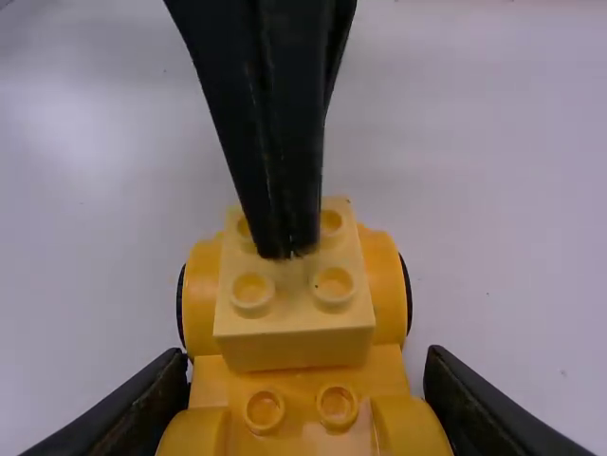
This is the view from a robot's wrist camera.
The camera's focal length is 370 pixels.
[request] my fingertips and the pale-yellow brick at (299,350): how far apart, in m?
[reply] 0.020
